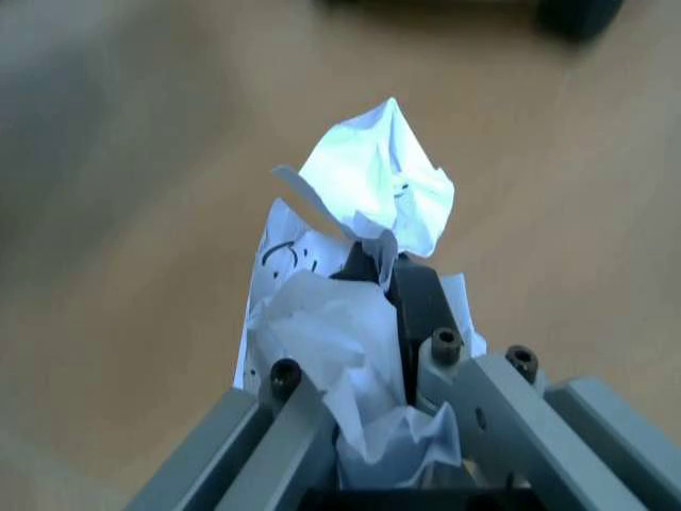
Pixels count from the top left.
Point [459, 163] vs point [219, 120]: is the first one nearer the camera? True or false?

True.

How far apart are point [603, 350] and point [219, 120] in real space, point to point (millimeters)?

342 mm.

In this picture, how far from the camera is point [603, 350] (millimeters)?

208 mm.

